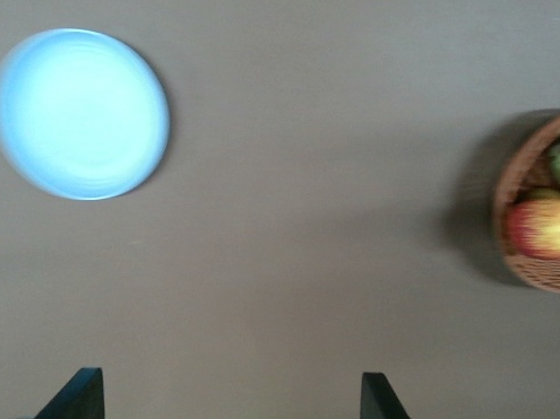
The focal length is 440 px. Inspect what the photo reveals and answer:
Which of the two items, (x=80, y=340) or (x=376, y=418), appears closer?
(x=376, y=418)

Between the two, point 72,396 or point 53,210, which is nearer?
point 72,396

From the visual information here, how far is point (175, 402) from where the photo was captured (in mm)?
645

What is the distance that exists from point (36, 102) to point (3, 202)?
0.464ft

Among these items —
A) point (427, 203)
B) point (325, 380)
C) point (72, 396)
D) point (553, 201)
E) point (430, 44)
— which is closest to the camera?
point (72, 396)

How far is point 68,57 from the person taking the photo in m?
0.519

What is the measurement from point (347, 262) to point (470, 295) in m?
0.191

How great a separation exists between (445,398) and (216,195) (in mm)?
476

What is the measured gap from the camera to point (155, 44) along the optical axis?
53.1cm

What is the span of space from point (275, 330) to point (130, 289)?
21.4 cm

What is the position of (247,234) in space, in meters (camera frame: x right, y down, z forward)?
(-0.045, 0.034, 0.594)

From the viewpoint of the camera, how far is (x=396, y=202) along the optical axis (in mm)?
602

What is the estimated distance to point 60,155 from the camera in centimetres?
54.3

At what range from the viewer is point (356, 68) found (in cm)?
55.8

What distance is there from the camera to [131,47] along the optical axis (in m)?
0.529

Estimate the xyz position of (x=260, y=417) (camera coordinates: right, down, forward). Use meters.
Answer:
(-0.030, 0.323, 0.662)

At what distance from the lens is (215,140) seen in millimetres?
563

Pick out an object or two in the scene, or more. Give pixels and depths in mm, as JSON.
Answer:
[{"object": "apple", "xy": [540, 226], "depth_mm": 495}, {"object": "blue plate", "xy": [78, 114], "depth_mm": 536}]
